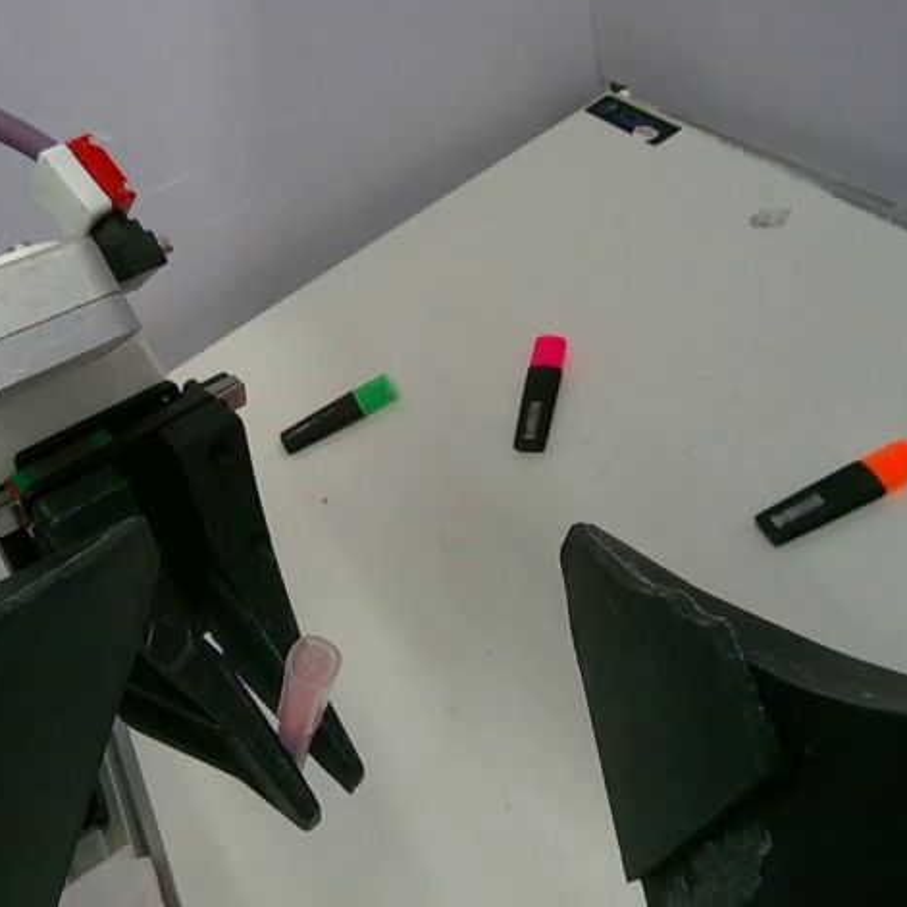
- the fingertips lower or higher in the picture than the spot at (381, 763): higher
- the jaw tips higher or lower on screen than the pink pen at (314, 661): higher
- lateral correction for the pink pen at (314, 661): left
